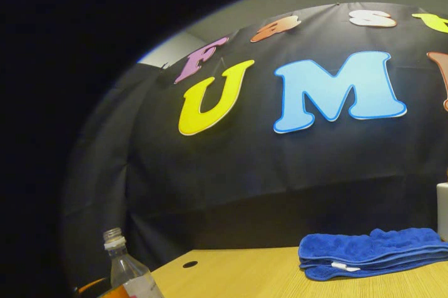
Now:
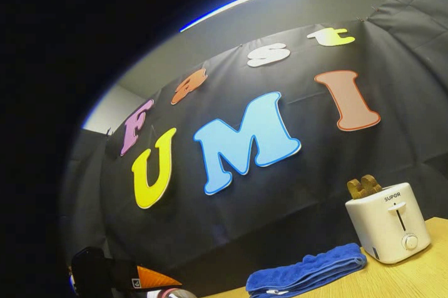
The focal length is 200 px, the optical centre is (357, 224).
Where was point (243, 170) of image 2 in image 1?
[331, 116]
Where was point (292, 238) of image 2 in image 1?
[364, 207]
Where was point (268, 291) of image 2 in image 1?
[334, 264]
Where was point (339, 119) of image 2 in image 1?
[446, 99]
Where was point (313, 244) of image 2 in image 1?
[382, 218]
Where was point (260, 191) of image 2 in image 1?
[344, 144]
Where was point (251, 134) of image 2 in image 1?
[349, 83]
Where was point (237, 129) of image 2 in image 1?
[333, 74]
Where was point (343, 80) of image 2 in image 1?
out of view
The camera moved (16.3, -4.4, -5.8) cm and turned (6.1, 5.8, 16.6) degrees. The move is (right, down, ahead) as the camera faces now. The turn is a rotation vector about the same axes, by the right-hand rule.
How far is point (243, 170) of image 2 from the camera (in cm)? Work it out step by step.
Match in image 1: (331, 116)
Lens distortion: too large to triangulate
Estimated depth ≈ 55.7 cm
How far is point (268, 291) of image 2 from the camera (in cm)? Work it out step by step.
Match in image 1: (334, 264)
Lens distortion: too large to triangulate
Estimated depth ≈ 43.1 cm
